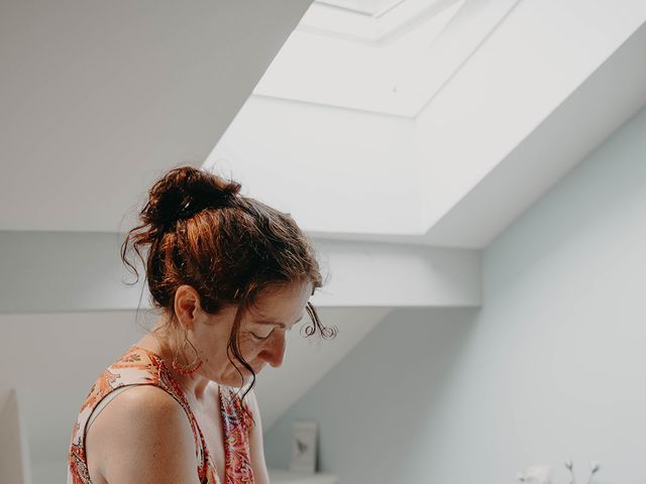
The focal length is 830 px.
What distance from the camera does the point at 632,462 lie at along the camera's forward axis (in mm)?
2449

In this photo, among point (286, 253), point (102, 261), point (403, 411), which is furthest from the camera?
point (403, 411)

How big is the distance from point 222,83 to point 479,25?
3.30 ft

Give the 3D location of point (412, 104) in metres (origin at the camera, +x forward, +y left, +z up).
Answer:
(2.74, -0.30, 0.46)

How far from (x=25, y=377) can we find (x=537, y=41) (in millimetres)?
1960

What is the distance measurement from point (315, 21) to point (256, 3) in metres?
0.95

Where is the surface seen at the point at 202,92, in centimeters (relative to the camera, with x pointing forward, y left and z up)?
(178, 26, 32)

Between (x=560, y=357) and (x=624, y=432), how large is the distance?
31cm

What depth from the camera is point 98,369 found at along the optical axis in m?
2.88

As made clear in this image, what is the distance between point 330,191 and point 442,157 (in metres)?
0.39

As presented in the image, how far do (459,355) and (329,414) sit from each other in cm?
78

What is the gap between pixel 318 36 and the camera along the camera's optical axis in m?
2.55

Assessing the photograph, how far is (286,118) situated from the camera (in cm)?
248

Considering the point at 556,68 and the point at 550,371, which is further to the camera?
the point at 550,371

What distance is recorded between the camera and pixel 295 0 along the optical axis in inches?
62.8

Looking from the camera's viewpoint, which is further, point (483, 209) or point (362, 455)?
point (362, 455)

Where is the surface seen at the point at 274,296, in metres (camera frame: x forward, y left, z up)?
(1.08, 0.06, -0.07)

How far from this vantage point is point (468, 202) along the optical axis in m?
2.64

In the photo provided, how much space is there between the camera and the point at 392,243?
2.84 m

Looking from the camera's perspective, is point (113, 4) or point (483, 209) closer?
point (113, 4)

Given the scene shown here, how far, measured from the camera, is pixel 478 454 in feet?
9.80

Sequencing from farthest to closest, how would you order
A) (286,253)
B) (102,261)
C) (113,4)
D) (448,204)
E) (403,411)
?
(403,411) → (448,204) → (102,261) → (113,4) → (286,253)

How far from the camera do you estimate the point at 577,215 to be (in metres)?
2.64
